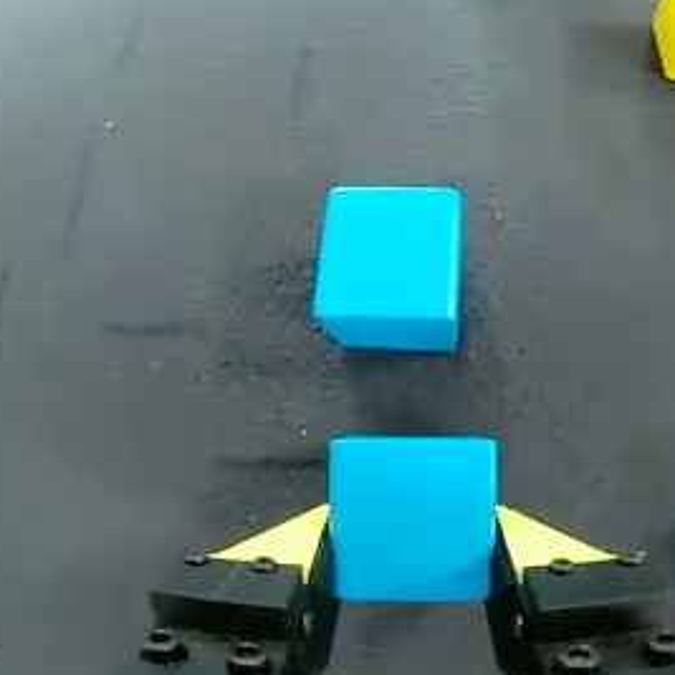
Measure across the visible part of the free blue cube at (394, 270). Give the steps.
True size ≈ 3.1 cm
Edge pixels: (317, 270), (461, 270)
Size in the image = 461 − 317 = 144 px
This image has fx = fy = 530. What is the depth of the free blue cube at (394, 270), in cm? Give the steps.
Distance = focal length × true size ÷ size in the image = 530 × 3.1 ÷ 144 = 11.4 cm
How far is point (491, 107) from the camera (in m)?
0.158
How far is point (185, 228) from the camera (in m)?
0.154
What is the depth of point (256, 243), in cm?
15.0
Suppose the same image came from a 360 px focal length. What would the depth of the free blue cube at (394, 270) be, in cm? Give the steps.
Distance = focal length × true size ÷ size in the image = 360 × 3.1 ÷ 144 = 7.8 cm
